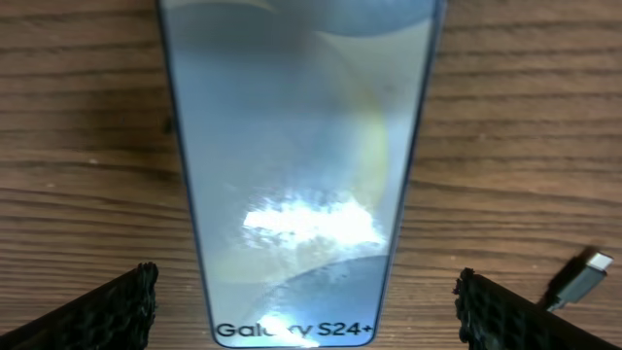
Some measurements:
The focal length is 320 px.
[request] If you sort the phone at (302, 166) and the charger at (583, 277) by x ascending, which is at index 0, the phone at (302, 166) or the charger at (583, 277)?
(1) the charger
(2) the phone
[reply] (2)
[request] If a spotlight sweeping sideways lit the phone at (302, 166) first and then the charger at (583, 277), which way was it moving, left or right?
(1) right
(2) left
[reply] (1)
